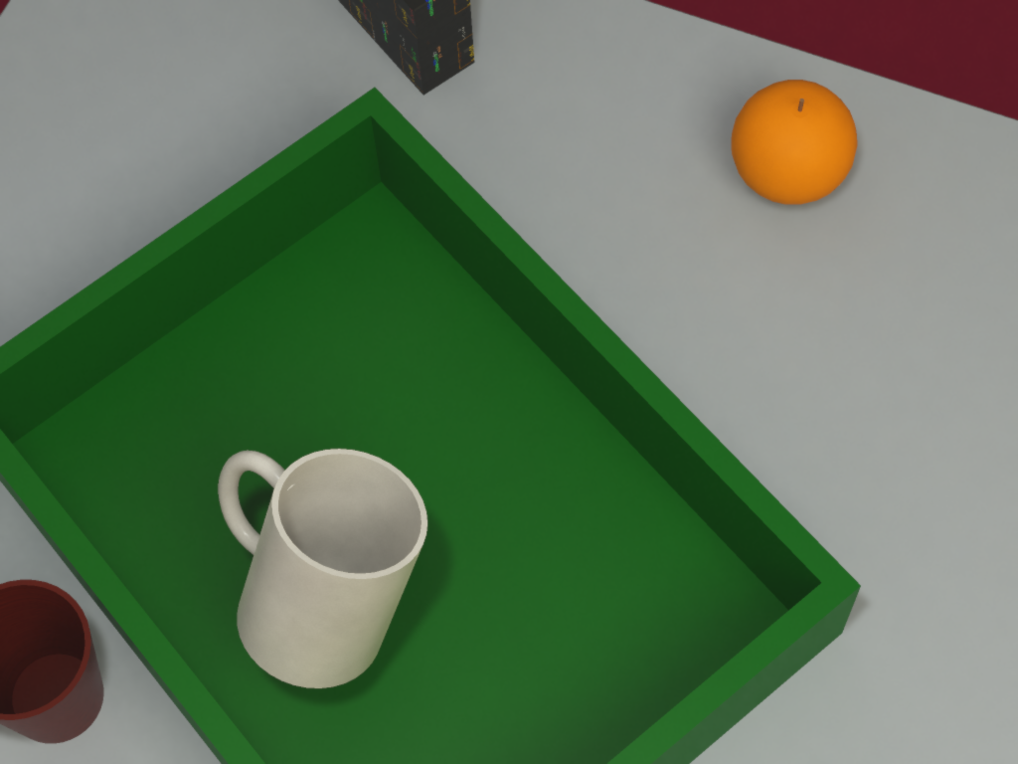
depth from camera for the mug near (339, 531)
A. 99.7 cm
B. 42.1 cm
C. 64.8 cm
D. 27.4 cm
=> A
If I'm looking through this camera, how far away is the cup near (46, 664)?
A. 214.3 cm
B. 434.0 cm
C. 879.0 cm
D. 105.8 cm
=> D
If I drew a straight line from the cup near (46, 664) to the mug near (339, 531), how long would it be?
A. 32.9 cm
B. 19.1 cm
=> B
how far is it the spot at (634, 466) to the spot at (425, 428)
A. 1.3 cm
B. 5.7 cm
C. 12.1 cm
D. 2.7 cm
=> C
Please compute the straight-line distance between the spot at (1005, 73) and the spot at (883, 205).
A. 146.9 cm
B. 90.1 cm
=> B
